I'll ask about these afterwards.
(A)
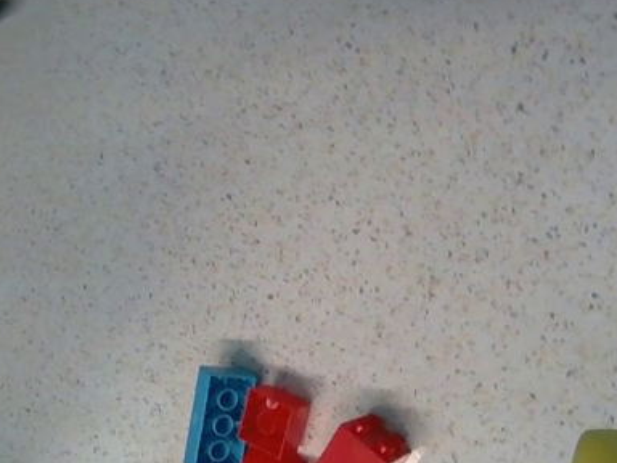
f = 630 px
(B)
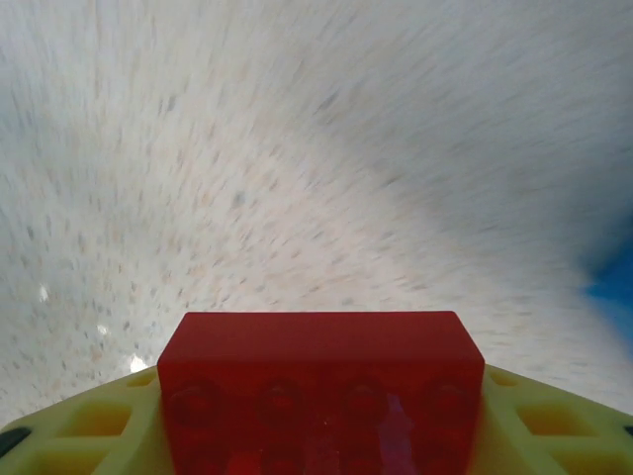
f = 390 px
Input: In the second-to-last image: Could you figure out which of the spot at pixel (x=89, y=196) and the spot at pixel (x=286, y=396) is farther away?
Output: the spot at pixel (x=89, y=196)
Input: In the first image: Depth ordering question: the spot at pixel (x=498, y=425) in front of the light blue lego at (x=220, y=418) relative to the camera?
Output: yes
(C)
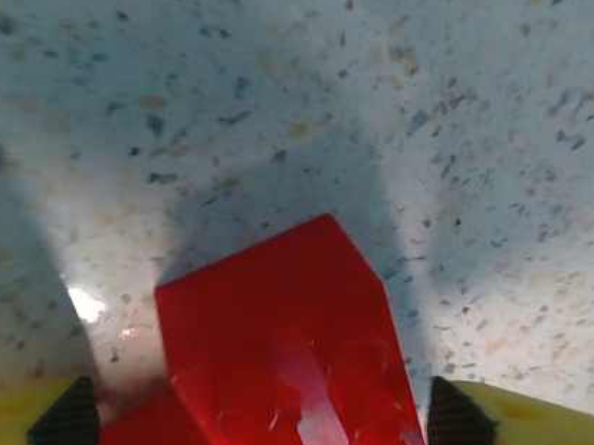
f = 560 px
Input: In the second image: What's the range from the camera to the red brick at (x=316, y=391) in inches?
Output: 2.9 inches
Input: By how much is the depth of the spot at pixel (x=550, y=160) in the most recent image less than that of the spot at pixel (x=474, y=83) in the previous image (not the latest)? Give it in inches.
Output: 4.4 inches
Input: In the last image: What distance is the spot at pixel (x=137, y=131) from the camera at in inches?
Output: 2.9 inches
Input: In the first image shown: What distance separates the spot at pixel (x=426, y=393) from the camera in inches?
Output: 13.5 inches
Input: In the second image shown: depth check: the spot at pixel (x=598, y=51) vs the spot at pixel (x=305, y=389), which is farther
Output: the spot at pixel (x=598, y=51)
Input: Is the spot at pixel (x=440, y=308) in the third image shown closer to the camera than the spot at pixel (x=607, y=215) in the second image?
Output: yes
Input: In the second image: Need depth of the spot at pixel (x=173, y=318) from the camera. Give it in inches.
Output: 8.4 inches
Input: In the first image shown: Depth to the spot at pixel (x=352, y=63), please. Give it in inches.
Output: 15.0 inches
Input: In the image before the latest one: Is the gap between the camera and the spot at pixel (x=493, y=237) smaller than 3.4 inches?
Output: no
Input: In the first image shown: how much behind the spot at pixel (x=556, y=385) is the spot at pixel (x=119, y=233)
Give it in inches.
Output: 6.4 inches
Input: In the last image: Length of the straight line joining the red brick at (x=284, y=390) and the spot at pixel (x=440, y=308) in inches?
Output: 1.8 inches
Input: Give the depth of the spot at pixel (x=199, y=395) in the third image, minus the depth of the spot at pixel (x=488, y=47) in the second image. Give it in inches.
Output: -5.4 inches
